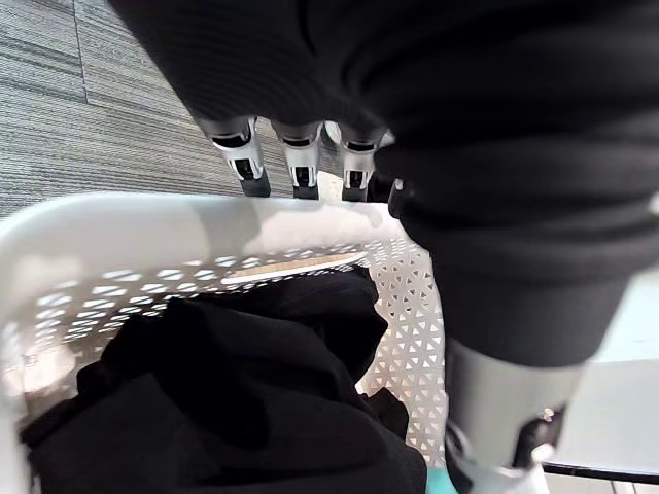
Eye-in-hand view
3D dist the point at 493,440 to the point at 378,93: 0.079m
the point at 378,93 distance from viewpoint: 0.054m
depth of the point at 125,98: 0.632m
